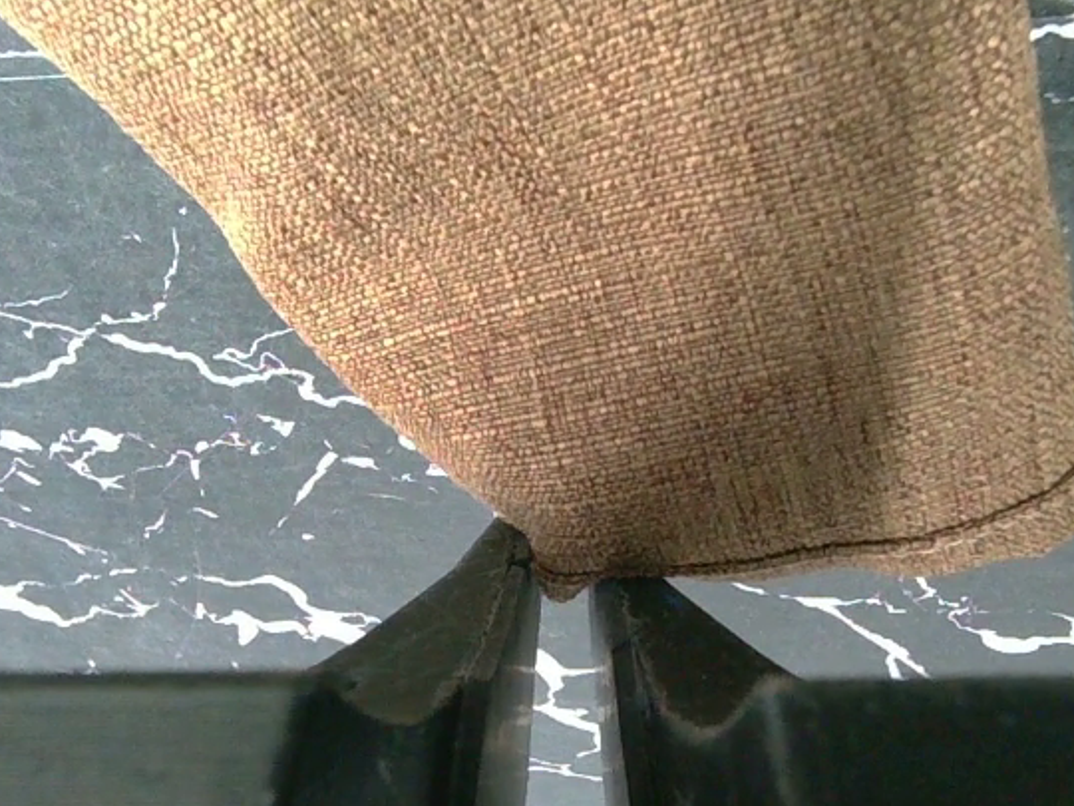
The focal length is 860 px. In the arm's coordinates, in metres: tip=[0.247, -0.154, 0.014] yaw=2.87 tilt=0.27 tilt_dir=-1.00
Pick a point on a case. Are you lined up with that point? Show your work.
Case: at (603, 227)
Going straight down, the gripper lands at: (562, 514)
Gap right in the image ≈ 0.009 m
Gap up in the image ≈ 0.068 m
Image right, in the arm's axes = (cos(yaw), sin(yaw)) = (cos(2.87), sin(2.87)) = (-0.963, 0.268)
Image up, in the arm's axes = (-sin(yaw), cos(yaw)) = (-0.268, -0.963)
Move = gap right × image right + gap up × image up = 0.009 × (-0.963, 0.268) + 0.068 × (-0.268, -0.963) = (-0.027, -0.063) m
New position = tip + move = (0.247, -0.154) + (-0.027, -0.063) = (0.220, -0.217) m
Length of the move = √((-0.027)² + (-0.063)²) = 0.069 m
Lined up (within 0.02 m)? 0.069 ≥ 0.02, so no
